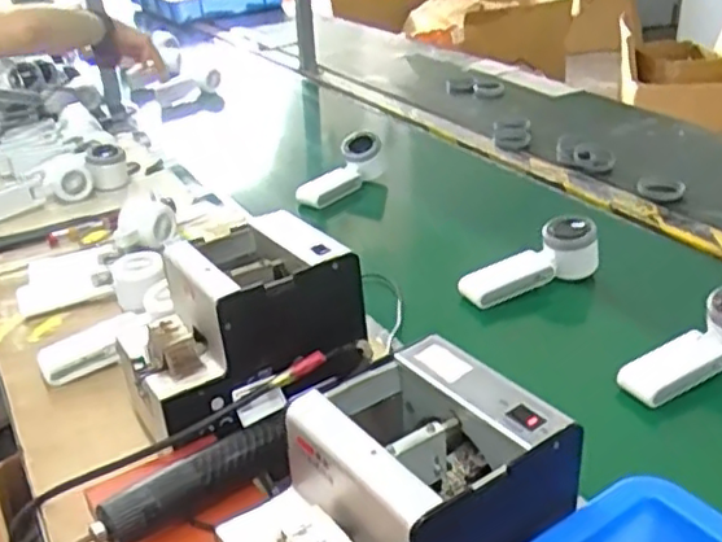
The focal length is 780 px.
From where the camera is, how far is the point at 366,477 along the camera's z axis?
426 mm

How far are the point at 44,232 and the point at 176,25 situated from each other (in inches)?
50.45

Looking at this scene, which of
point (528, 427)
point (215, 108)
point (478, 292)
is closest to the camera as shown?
point (528, 427)

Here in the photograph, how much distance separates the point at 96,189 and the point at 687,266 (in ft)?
2.679

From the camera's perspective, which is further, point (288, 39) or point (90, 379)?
point (288, 39)

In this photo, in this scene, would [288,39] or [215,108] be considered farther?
[288,39]

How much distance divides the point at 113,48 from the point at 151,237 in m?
0.617

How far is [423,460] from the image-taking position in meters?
0.462

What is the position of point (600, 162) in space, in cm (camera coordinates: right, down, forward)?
(35.7, -16.1, 116.2)

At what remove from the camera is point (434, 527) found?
389 mm

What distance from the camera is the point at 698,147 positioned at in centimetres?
125.0

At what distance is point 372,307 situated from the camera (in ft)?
2.874

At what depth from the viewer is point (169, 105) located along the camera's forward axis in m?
1.550

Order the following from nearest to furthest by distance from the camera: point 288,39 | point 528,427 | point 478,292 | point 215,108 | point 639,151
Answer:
point 528,427, point 478,292, point 639,151, point 215,108, point 288,39

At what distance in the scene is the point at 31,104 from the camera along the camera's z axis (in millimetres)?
1373

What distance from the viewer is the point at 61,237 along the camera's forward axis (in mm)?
1021

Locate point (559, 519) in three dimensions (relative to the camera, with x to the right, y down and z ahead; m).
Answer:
(0.116, 0.145, 0.453)

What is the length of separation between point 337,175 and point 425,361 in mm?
664

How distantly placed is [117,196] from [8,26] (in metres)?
0.299

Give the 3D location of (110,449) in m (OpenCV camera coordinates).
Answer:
(-0.217, 0.155, 0.683)

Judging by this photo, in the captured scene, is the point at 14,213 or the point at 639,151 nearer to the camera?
the point at 14,213

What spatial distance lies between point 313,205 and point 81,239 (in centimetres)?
31.1

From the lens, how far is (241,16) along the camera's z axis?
2.276 metres
